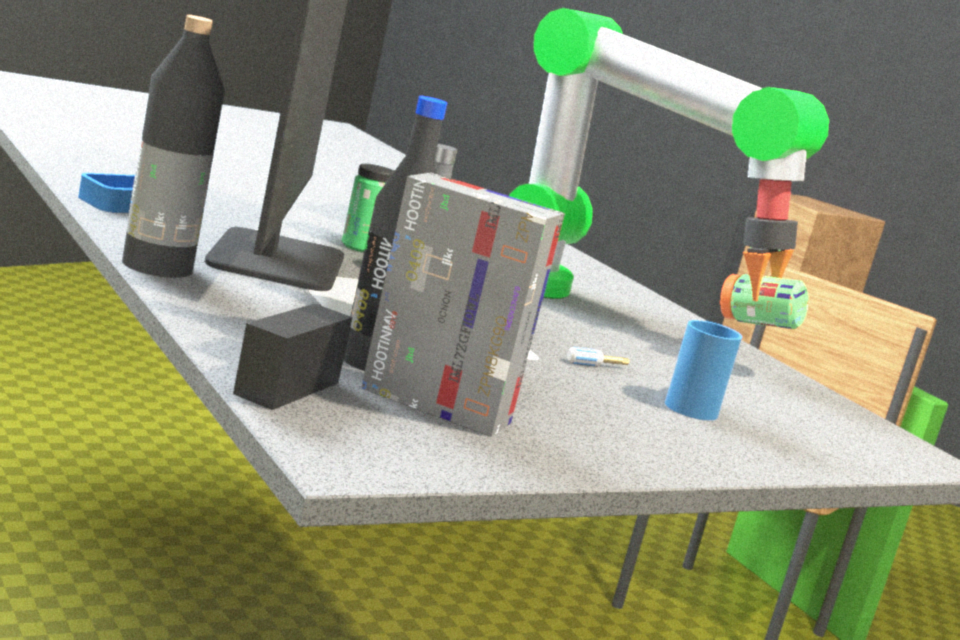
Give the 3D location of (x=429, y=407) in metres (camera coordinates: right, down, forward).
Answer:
(-0.052, 0.090, 1.323)

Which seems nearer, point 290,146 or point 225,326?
point 225,326

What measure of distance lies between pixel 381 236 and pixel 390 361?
0.139 meters

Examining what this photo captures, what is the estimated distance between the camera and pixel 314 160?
196.5cm

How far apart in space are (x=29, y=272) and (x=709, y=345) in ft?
11.650

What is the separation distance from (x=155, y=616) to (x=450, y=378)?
5.024ft

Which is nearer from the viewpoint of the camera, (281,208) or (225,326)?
(225,326)

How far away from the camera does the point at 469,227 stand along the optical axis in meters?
1.273

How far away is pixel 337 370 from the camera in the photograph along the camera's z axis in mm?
1338

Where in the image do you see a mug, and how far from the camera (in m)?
(703, 370), 1.502 m

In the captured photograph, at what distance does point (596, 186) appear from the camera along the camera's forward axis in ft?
16.837

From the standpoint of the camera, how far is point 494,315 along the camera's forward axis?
127.8 cm

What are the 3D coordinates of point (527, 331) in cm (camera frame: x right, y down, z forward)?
(4.8, 1.2, 130.2)

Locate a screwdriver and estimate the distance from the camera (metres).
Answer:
[592, 357], 1.616 metres

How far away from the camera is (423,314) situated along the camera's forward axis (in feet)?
4.291

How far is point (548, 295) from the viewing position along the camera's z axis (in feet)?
6.258

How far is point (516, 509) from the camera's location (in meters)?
1.189

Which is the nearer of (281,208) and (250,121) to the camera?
(281,208)

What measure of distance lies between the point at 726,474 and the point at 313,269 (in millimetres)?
649
